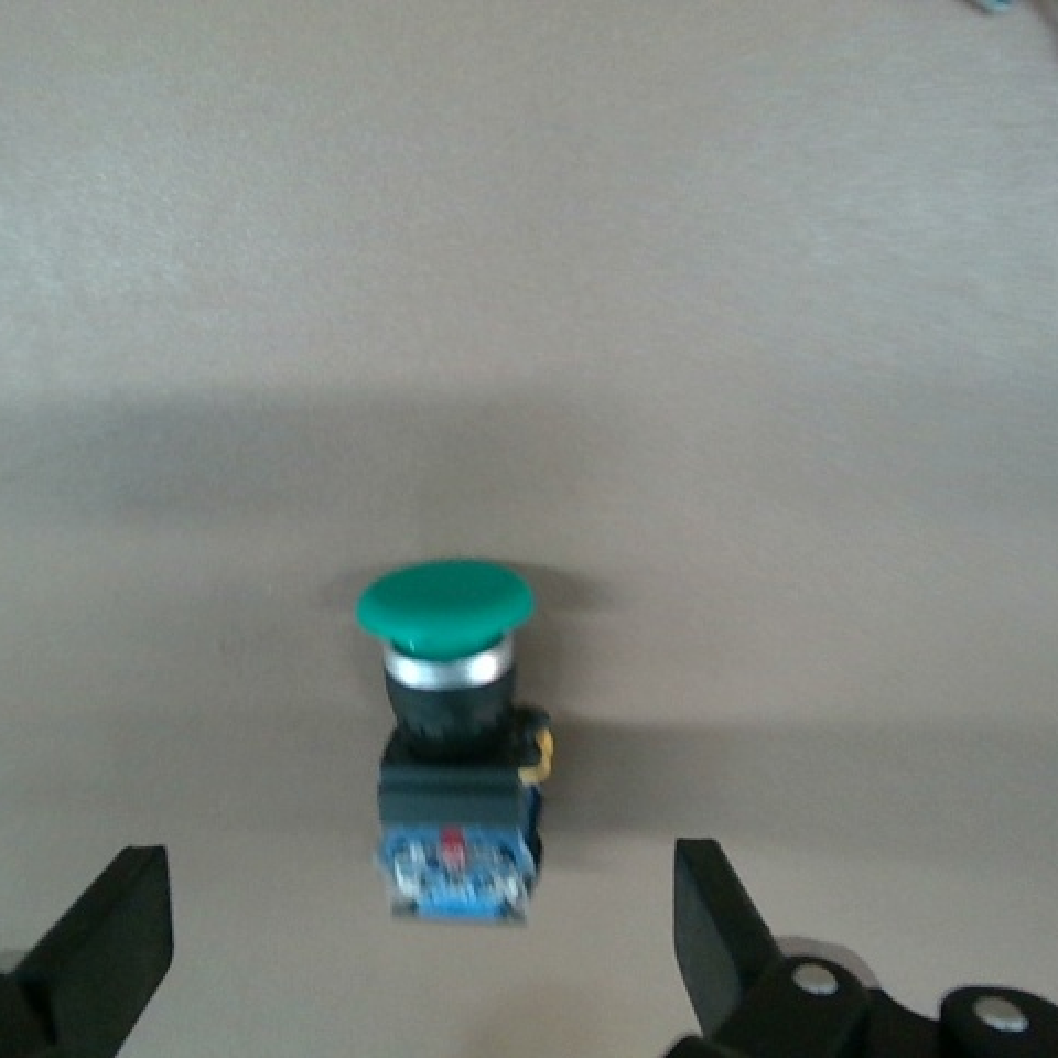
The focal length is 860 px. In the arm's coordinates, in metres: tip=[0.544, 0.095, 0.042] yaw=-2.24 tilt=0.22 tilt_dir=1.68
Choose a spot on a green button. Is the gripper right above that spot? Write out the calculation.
Green button: at (437, 611)
Where the gripper would land: (451, 794)
Error right in the picture ≈ -0.002 m
Error up in the picture ≈ 0.041 m
Picture right, in the arm's axes = (cos(yaw), sin(yaw)) = (cos(-2.24), sin(-2.24)) = (-0.620, -0.784)
Picture up, in the arm's axes = (-sin(yaw), cos(yaw)) = (0.784, -0.620)
Move = error right * picture right + error up * picture up = -0.002 * (-0.620, -0.784) + 0.041 * (0.784, -0.620) = (0.033, -0.024) m
New position = tip + move = (0.544, 0.095) + (0.033, -0.024) = (0.577, 0.071) m
Distance to move = sqrt(0.033^2 + (-0.024)^2) = 0.041 m
Lined up (within 0.02 m)? 0.041 >= 0.02, so no
